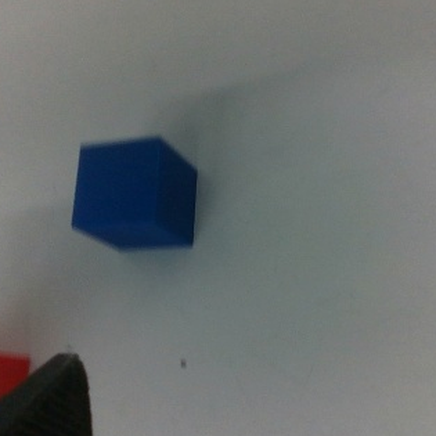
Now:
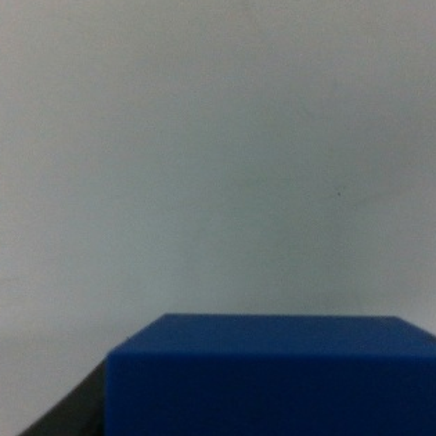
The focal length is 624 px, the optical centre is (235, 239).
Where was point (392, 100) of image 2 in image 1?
[237, 74]
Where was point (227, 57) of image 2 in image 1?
[165, 68]
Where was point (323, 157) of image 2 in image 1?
[205, 105]
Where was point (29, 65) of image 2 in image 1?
[88, 86]
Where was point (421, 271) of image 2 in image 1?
[248, 151]
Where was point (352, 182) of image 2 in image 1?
[217, 114]
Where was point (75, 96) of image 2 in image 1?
[104, 96]
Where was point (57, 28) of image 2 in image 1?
[99, 69]
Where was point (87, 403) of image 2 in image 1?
on the gripper
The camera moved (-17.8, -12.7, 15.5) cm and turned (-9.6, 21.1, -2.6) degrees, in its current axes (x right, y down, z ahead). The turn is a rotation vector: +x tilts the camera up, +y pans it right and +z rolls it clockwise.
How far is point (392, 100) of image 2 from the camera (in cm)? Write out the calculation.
Same point in image 1: (237, 74)
Lens distortion: small
With the camera's turn undone = (237, 74) rotated by (9.6, -21.1, 2.6) degrees = (0, -67)
Disparity in x = 0 - 392 = -392 px
Pixels from centre = 0 - 235 = -235 px
Depth = (focal length * move right - pixels from centre * move ahead) / disparity = (624 * (-17.8) - (-235) * 15.5) / (-392) = (-11107.2 - (-3642.5)) / (-392) = -7464.7 / (-392) = 19.0 cm
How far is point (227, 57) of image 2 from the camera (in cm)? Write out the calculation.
Same point in image 1: (165, 68)
Lens distortion: small
With the camera's turn undone = (165, 68) rotated by (9.6, -21.1, 2.6) degrees = (-92, -91)
Disparity in x = -92 - 227 = -319 px
Pixels from centre = -92 - 235 = -327 px
Depth = (focal length * move right - pixels from centre * move ahead) / disparity = (624 * (-17.8) - (-327) * 15.5) / (-319) = (-11107.2 - (-5068.5)) / (-319) = -6038.7 / (-319) = 18.9 cm
